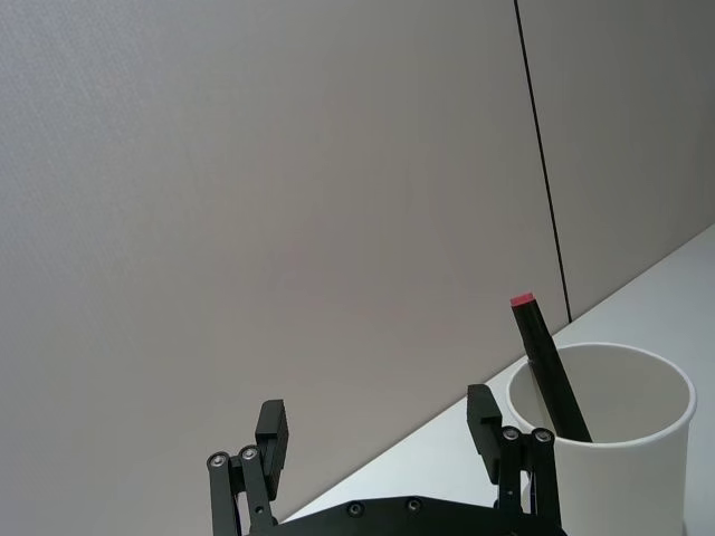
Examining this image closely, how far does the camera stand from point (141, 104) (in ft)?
0.91

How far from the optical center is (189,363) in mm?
311

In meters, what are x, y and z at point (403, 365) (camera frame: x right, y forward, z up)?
(0.041, 0.403, -0.095)

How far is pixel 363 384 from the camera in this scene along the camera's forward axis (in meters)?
0.38

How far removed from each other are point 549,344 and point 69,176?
304 mm

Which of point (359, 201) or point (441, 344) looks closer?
point (359, 201)

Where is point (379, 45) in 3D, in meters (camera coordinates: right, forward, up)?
(0.016, 0.350, 0.173)

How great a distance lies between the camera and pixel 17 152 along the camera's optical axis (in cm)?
24.9

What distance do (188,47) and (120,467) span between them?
0.28 meters

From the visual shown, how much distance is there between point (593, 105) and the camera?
1.588 ft

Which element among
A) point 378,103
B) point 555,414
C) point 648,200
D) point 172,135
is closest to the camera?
point 555,414

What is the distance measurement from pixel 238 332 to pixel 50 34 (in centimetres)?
21.6

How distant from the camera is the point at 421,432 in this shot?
1.332ft

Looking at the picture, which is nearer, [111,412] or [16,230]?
[16,230]

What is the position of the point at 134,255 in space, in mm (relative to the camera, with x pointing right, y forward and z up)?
(-146, 285, 4)

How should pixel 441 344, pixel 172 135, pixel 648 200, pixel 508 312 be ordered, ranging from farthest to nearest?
pixel 648 200, pixel 508 312, pixel 441 344, pixel 172 135

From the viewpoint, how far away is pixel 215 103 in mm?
297

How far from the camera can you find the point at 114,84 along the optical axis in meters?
0.27

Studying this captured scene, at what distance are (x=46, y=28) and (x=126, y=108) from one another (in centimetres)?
5.6

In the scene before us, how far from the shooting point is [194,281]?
12.03 inches

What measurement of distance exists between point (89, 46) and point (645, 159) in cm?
58.8

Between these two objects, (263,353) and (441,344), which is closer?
(263,353)
